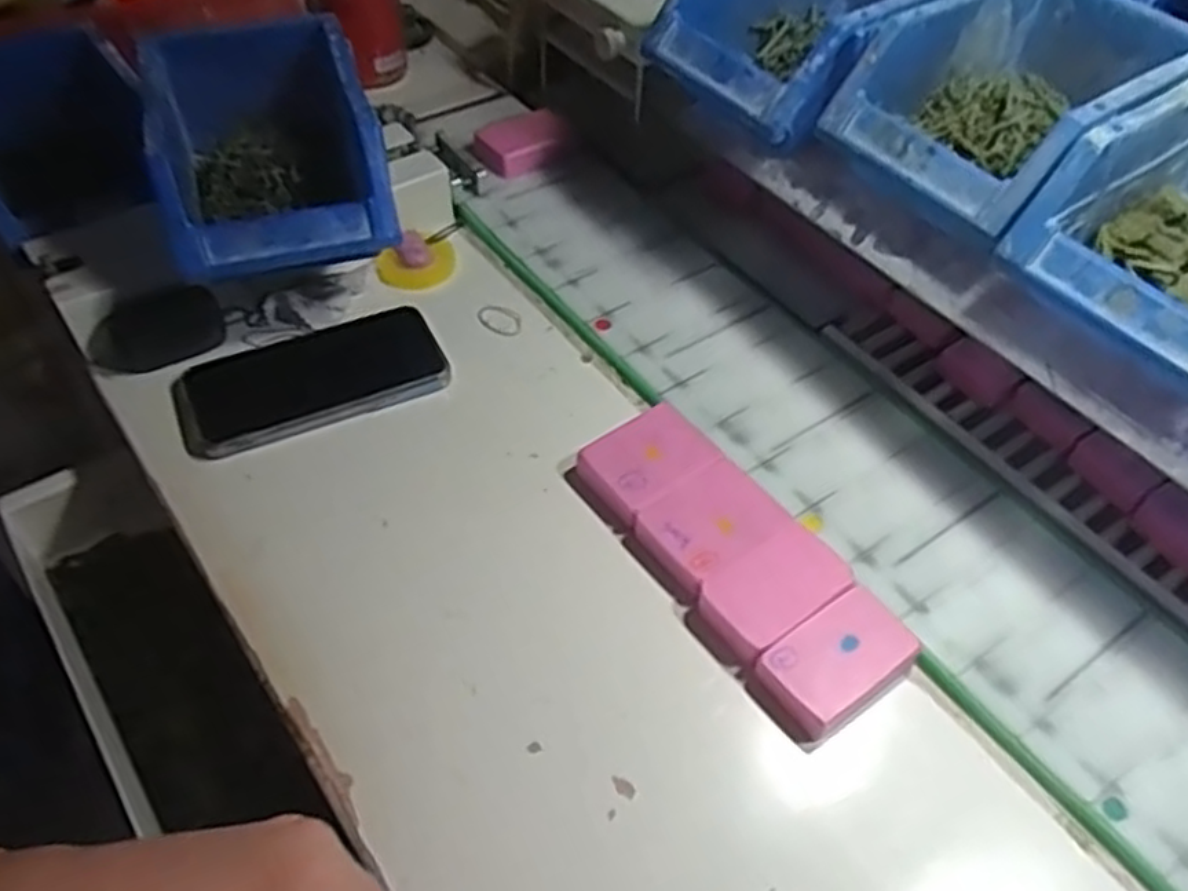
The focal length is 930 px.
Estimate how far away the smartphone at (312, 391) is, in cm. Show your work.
Edge pixels: (178, 420), (439, 345)
True span across the line of sight ~ 16.3 cm
Span in pixels = sqrt((439 - 178)**2 + (420 - 345)**2) = 272 px
Depth = focal length * true span / span in pixels = 930 * 16.3 / 272 = 55.7 cm
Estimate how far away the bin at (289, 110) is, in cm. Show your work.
Edge pixels: (248, 24), (292, 271)
True span across the line of sight ~ 15.2 cm
Span in pixels = sqrt((292 - 248)**2 + (271 - 24)**2) = 251 px
Depth = focal length * true span / span in pixels = 930 * 15.2 / 251 = 56.3 cm
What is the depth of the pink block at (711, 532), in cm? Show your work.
Edge pixels: (652, 568), (760, 485)
True span across the line of sight ~ 7.2 cm
Span in pixels = sqrt((760 - 652)**2 + (568 - 485)**2) = 136 px
Depth = focal length * true span / span in pixels = 930 * 7.2 / 136 = 49.2 cm
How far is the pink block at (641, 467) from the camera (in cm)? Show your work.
Edge pixels: (590, 502), (695, 427)
True span across the line of sight ~ 7.2 cm
Span in pixels = sqrt((695 - 590)**2 + (502 - 427)**2) = 129 px
Depth = focal length * true span / span in pixels = 930 * 7.2 / 129 = 51.9 cm
